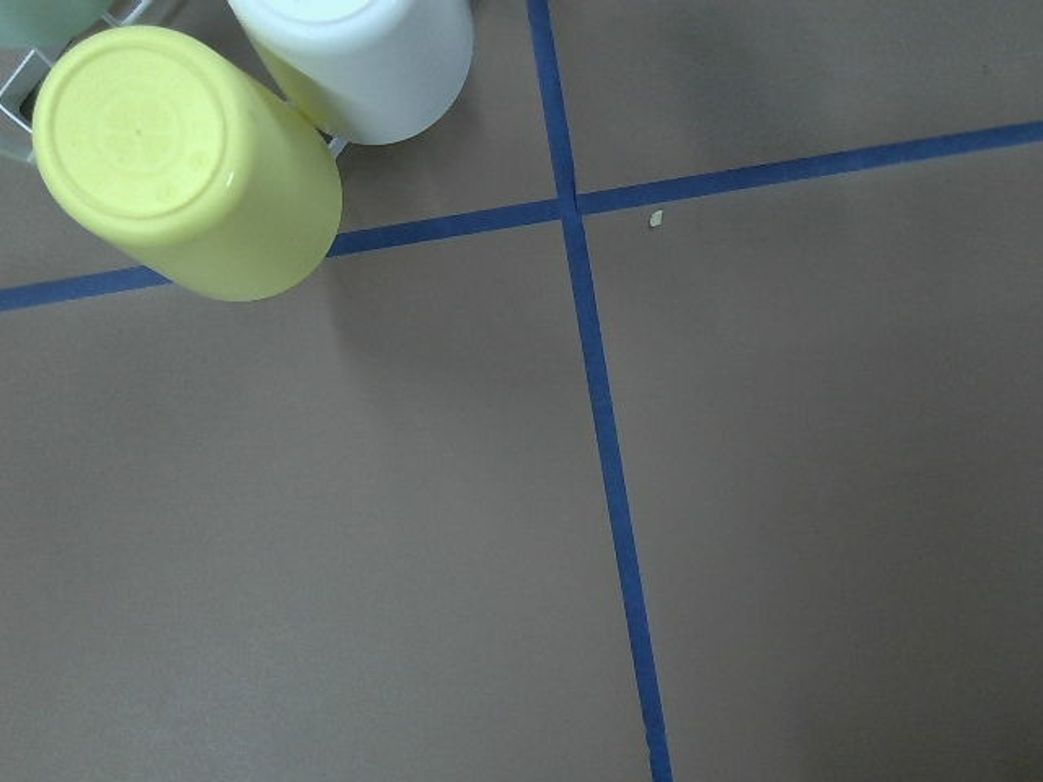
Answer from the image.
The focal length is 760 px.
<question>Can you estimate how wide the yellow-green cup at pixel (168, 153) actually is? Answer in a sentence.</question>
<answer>From the image, the width of the yellow-green cup at pixel (168, 153) is estimated at 5.7 centimeters.</answer>
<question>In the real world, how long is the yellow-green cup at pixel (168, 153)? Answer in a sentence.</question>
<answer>Lengthwise, the yellow-green cup at pixel (168, 153) comes in at around 9.8 centimeters.</answer>
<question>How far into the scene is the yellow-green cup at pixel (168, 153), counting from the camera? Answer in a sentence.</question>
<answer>From the lens, the yellow-green cup at pixel (168, 153) is about 19.5 centimeters away.</answer>
